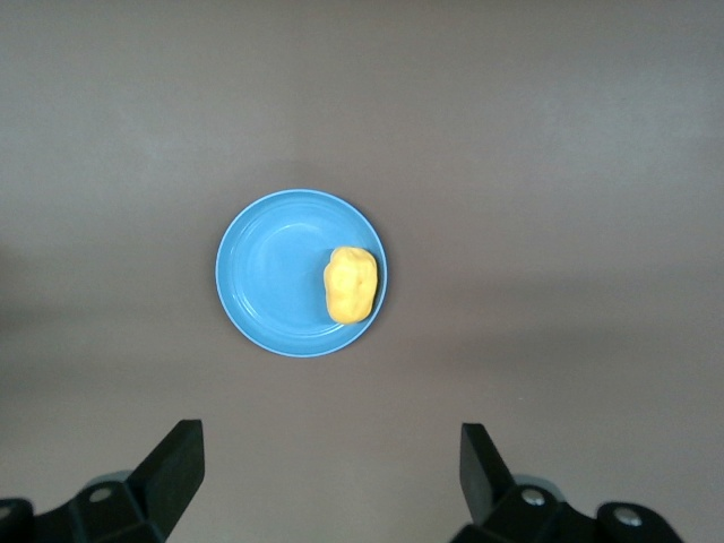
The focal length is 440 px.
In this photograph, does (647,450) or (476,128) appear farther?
(647,450)

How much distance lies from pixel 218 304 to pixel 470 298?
311 millimetres

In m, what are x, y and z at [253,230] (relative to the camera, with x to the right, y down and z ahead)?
(-0.131, -0.051, 0.518)

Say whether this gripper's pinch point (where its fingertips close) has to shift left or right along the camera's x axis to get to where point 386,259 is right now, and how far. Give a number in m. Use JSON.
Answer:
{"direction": "right", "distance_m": 0.037}

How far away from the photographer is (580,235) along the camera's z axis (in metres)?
0.535

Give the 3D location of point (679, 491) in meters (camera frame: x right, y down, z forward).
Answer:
(0.432, 0.300, 0.596)

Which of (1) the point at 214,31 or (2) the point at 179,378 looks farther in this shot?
(2) the point at 179,378

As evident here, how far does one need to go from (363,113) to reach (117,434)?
51.1cm

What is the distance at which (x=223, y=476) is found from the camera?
57.6 centimetres

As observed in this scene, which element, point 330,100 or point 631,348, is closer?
point 330,100

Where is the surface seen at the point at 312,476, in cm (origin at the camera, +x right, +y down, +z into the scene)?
(-6.9, 27.1, 57.9)

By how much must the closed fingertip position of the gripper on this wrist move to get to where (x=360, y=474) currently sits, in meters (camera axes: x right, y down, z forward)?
(0.005, 0.208, 0.417)

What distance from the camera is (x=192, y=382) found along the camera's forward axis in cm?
55.3

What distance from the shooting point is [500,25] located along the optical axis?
1.619 feet

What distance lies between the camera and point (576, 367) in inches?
22.16

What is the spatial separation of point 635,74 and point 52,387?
2.646 ft

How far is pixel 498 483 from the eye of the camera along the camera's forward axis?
0.114 meters

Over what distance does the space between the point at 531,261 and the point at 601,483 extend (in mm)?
327

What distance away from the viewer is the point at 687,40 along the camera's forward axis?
0.501 meters

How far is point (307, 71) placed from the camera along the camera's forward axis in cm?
49.6

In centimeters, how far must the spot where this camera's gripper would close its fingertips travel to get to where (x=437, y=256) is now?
39.3

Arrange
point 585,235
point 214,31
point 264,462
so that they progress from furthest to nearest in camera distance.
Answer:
point 264,462 → point 585,235 → point 214,31

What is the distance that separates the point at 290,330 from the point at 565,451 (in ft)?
1.313

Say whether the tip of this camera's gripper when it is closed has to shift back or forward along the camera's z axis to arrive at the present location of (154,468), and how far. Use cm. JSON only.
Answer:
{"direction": "back", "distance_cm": 4.6}

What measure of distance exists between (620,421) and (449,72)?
49.7cm

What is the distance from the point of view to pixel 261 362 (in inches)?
21.73

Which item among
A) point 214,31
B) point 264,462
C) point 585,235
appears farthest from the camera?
point 264,462
